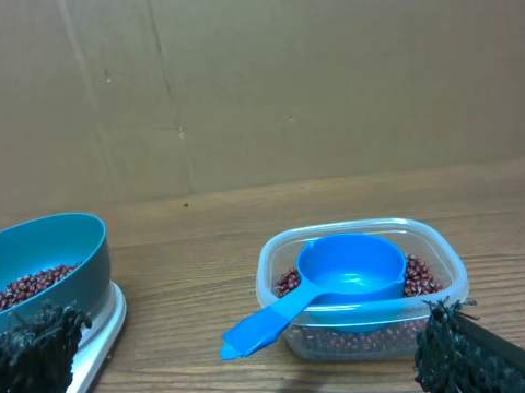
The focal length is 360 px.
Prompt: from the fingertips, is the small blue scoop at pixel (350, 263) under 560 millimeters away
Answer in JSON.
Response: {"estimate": true}

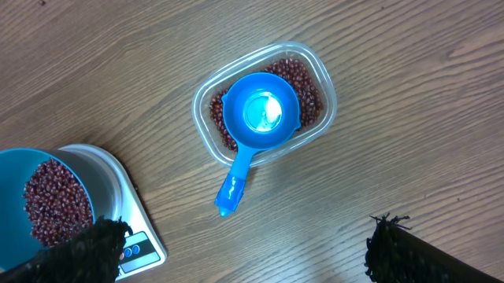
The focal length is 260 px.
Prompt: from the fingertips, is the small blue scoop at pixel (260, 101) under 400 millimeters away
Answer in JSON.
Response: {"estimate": true}

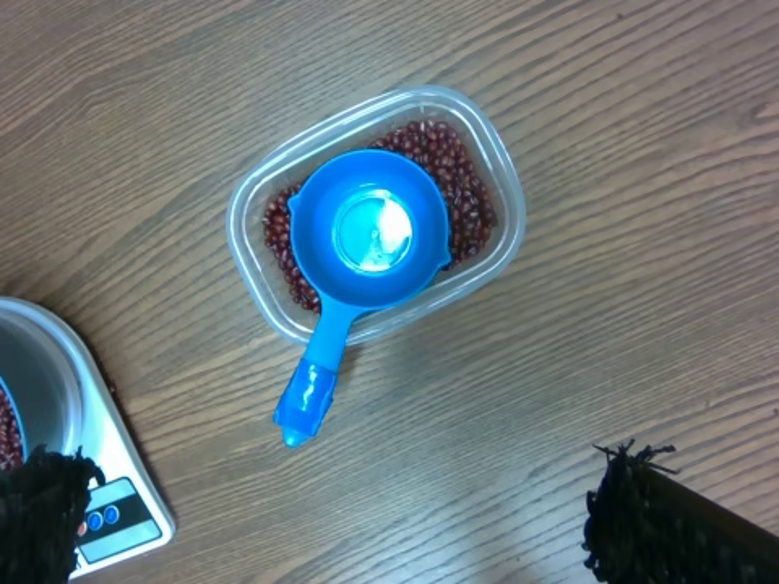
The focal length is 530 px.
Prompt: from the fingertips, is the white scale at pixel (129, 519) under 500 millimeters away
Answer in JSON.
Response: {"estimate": true}

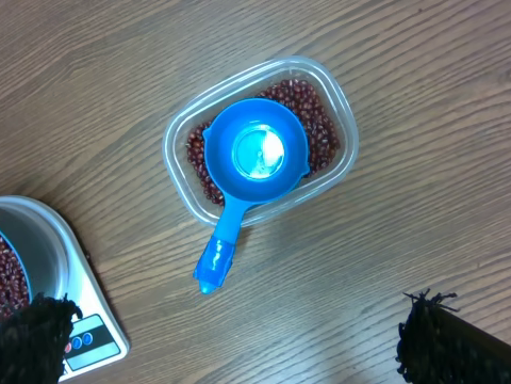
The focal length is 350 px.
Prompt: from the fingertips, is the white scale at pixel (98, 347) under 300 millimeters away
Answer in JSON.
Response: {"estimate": false}

